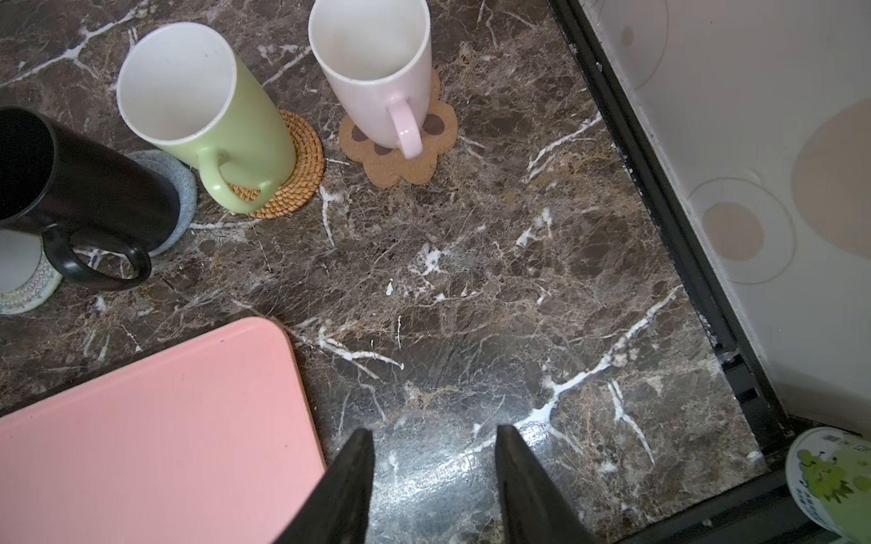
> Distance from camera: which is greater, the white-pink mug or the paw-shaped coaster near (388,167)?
the paw-shaped coaster
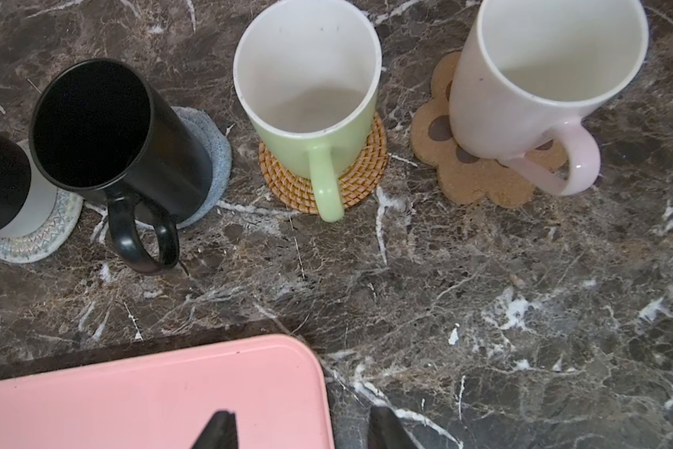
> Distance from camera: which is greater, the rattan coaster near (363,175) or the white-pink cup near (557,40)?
the rattan coaster
